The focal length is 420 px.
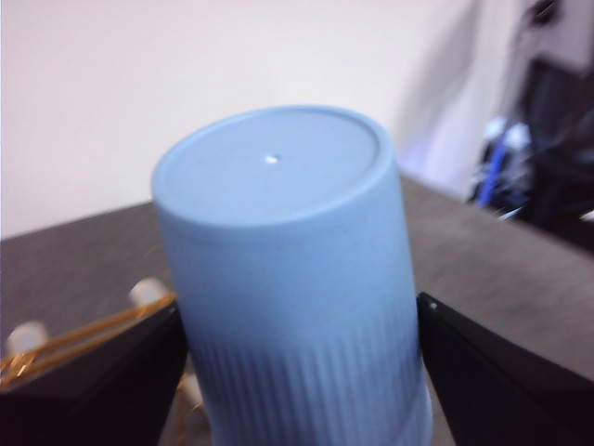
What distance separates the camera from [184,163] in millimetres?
99

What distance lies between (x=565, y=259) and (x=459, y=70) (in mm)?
604

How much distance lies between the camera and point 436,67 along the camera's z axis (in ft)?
3.373

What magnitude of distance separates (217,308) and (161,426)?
45 millimetres

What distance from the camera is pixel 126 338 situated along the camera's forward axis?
10.0 cm

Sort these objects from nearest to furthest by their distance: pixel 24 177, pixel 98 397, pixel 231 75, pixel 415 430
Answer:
pixel 98 397
pixel 415 430
pixel 24 177
pixel 231 75

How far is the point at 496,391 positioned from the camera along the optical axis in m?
0.089

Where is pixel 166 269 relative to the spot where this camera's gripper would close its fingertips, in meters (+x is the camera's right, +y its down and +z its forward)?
(-0.191, 0.038, 0.454)

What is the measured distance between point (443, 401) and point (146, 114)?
0.635 meters

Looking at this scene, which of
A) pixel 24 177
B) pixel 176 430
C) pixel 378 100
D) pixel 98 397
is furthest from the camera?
pixel 378 100

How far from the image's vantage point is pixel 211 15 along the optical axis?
24.91 inches

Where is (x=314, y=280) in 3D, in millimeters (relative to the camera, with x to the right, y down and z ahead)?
(2, 11, 85)

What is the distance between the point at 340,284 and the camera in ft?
0.286

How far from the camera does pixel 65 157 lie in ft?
1.972

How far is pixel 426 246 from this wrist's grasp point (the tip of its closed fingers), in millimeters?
595

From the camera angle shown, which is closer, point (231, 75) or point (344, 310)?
point (344, 310)

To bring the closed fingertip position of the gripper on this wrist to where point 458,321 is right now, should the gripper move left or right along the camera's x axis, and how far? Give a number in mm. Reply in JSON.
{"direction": "right", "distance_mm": 40}

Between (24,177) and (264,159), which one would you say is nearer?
(264,159)

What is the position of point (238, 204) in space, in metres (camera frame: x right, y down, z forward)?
(-0.013, -0.004, 0.085)

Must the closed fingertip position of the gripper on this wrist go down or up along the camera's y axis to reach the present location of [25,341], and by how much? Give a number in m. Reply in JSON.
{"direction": "down", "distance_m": 0.102}

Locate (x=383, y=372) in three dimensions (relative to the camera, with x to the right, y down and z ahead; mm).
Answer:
(19, 35, 101)

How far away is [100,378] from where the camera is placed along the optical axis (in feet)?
0.274

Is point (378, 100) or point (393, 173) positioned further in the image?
point (378, 100)

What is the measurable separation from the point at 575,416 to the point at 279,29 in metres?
0.747

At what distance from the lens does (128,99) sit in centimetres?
61.7

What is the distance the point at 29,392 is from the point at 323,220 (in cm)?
6.1

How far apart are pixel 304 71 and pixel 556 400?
0.788 m
